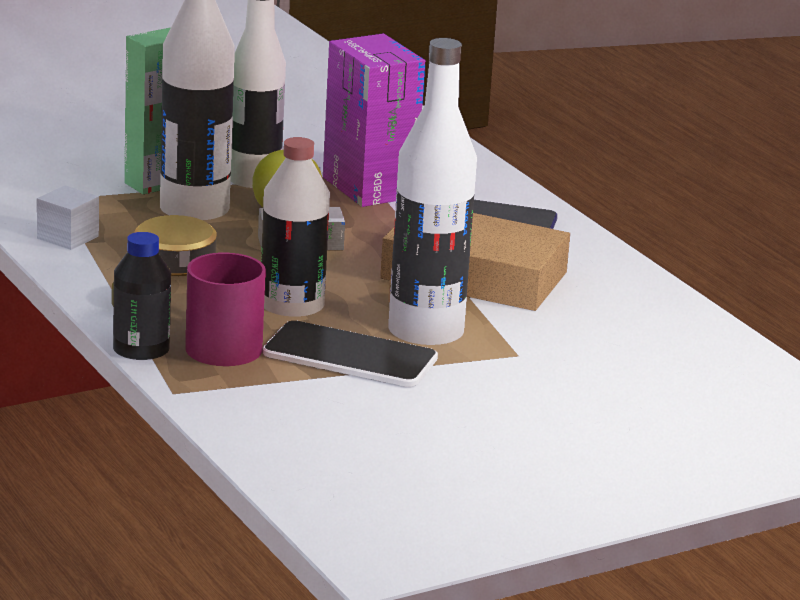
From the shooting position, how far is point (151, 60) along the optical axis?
9.225ft

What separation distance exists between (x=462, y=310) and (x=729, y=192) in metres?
2.401

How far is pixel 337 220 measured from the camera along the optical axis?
2.756 m

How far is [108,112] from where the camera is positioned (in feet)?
10.144

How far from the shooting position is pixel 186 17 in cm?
274.2

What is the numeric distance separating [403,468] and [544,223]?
0.573 m

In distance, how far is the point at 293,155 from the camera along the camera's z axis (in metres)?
2.563

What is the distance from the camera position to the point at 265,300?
2.624 meters

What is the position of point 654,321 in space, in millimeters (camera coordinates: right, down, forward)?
(259, 22, 2656)

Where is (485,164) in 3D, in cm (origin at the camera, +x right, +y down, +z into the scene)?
(9.9, -15.6, 301.2)

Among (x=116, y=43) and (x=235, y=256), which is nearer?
(x=235, y=256)

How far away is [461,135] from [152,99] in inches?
18.35

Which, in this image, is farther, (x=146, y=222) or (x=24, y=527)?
(x=24, y=527)

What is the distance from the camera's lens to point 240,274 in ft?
8.346

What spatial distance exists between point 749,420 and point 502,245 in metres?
0.357

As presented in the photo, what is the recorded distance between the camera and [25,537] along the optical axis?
3.629 metres

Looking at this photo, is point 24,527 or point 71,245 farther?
point 24,527

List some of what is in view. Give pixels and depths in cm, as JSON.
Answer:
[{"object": "box", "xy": [369, 114], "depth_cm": 283.2}, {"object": "block", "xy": [67, 217], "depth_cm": 271.8}]
